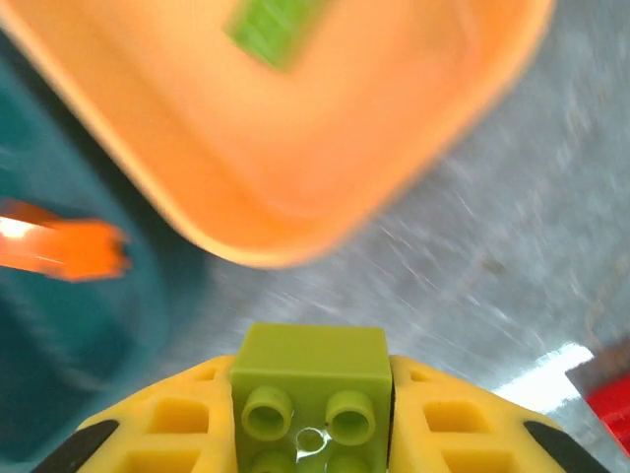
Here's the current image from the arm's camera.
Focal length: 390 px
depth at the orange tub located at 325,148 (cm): 19.6
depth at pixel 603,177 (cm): 16.9
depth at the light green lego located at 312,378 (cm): 7.1
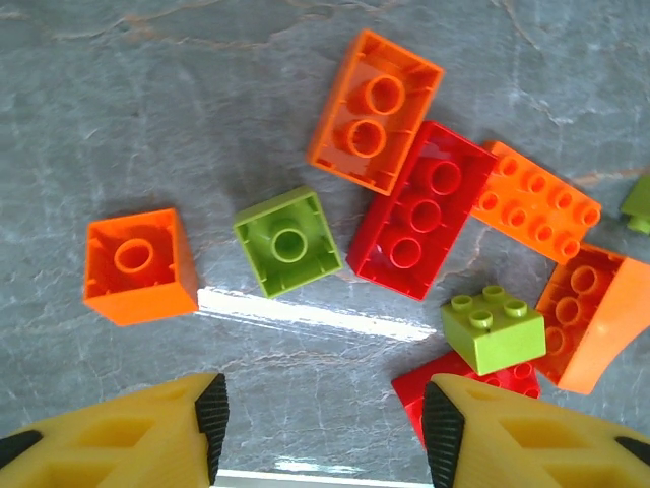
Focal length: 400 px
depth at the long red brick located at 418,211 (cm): 15.8
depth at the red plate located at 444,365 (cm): 19.2
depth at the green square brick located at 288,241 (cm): 15.2
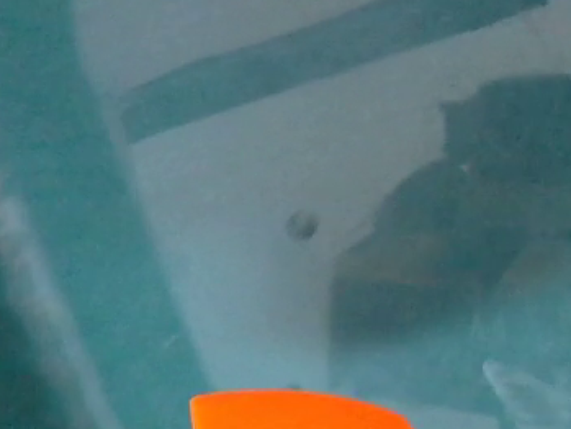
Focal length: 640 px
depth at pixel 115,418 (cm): 15.3
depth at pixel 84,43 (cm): 14.3
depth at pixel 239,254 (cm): 13.8
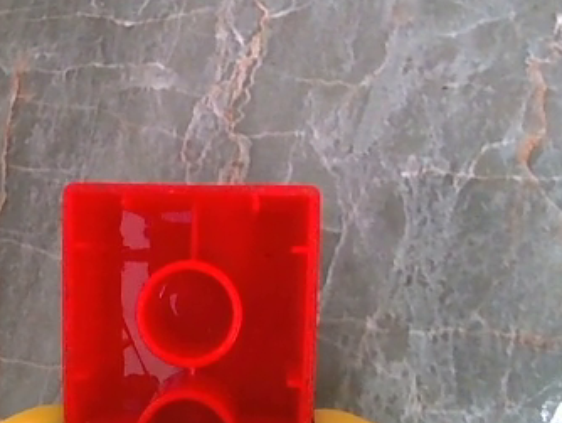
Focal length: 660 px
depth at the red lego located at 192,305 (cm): 7.7
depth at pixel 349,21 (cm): 11.0
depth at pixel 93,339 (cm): 7.7
